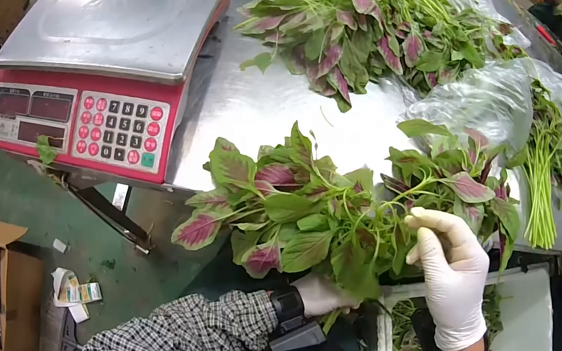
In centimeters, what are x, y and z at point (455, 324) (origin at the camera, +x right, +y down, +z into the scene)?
(15.0, 12.9, 21.3)

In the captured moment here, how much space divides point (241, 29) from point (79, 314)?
116.5cm

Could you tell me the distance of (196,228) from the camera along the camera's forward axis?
0.342 m

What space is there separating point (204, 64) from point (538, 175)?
2.190 ft

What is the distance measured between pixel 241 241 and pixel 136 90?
0.211 m

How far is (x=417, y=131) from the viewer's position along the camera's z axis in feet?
1.129

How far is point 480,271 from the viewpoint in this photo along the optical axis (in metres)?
0.214

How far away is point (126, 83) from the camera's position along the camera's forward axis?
29.9 cm

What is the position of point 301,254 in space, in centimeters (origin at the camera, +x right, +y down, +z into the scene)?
(2.0, 7.9, 30.1)

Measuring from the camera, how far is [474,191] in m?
0.279

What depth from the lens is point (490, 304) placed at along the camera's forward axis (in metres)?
0.821

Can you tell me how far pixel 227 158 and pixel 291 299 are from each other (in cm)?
18.3

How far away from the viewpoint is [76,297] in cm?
95.4

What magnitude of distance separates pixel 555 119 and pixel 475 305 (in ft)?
1.834

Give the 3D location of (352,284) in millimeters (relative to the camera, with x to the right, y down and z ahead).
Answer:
(75, 115, 307)

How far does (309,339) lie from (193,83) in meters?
0.380

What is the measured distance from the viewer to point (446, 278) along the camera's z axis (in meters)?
0.221

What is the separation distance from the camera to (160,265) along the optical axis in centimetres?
109.4
